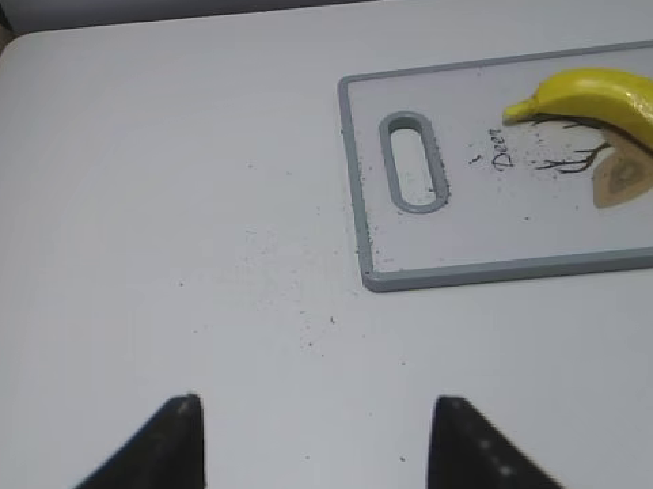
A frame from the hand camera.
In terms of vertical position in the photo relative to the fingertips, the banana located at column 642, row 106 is further up.
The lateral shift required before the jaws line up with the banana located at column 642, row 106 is 9.0 in right.
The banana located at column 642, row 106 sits 18.2 in from the camera.
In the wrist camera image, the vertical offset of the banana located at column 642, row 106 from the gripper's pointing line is 0.6 in up.
